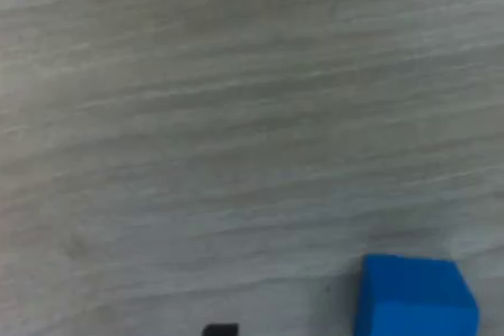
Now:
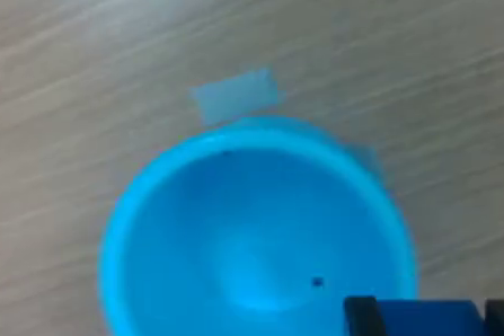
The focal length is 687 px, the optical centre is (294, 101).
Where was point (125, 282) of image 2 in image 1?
out of view
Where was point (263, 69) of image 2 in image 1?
out of view
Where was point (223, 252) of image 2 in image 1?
out of view
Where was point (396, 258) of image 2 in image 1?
out of view
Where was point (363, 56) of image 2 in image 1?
out of view
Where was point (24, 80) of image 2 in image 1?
out of view
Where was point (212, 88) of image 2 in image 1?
out of view
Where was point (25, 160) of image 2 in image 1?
out of view
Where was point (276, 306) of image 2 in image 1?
out of view
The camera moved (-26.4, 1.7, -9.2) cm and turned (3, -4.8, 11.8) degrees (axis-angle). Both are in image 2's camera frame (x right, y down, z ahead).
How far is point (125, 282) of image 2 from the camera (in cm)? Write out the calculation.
Same point in image 1: out of view, so can't triangulate
Estimated depth ≈ 21.7 cm
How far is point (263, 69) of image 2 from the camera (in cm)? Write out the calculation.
Same point in image 1: out of view, so can't triangulate
Estimated depth ≈ 28.1 cm
